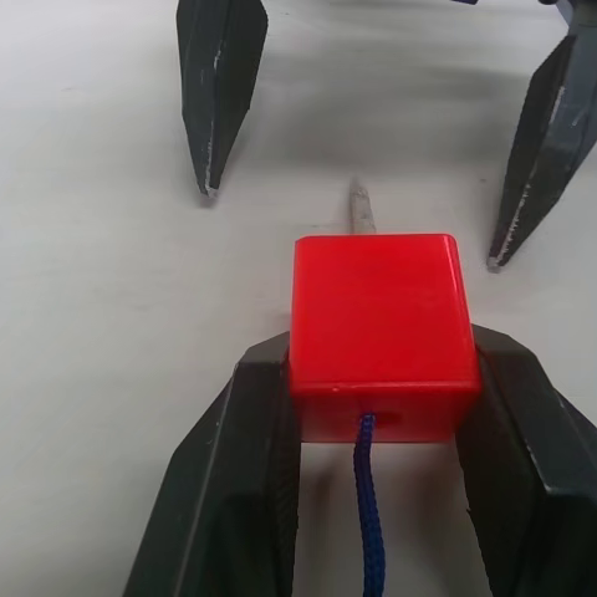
How wide is the red block from the gripper's point of view?
roughly 0.029m
